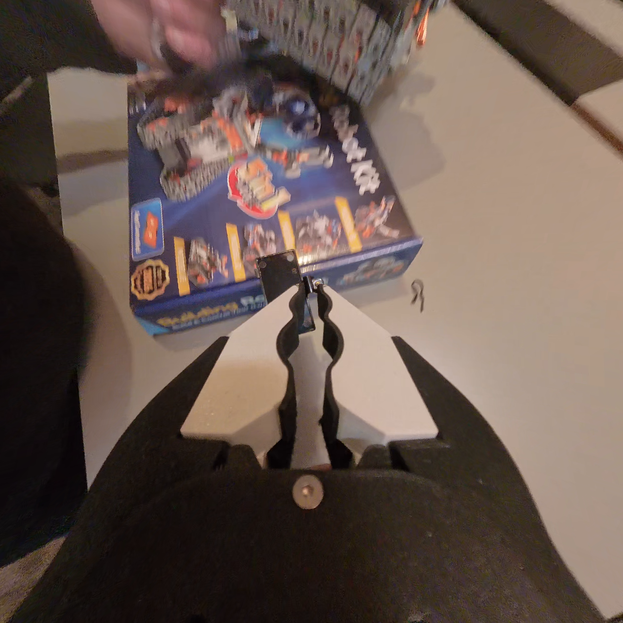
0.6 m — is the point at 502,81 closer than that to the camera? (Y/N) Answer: Y
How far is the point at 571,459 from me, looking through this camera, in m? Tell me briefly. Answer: Looks like 0.191 m.
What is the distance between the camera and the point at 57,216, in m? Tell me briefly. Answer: Somewhere near 1.034 m.
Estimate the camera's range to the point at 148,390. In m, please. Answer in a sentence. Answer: I'd say 0.230 m.
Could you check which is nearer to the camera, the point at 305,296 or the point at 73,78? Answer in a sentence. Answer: Pretty sure it's the point at 305,296.
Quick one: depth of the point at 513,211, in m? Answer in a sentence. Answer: Its depth is about 0.261 m.
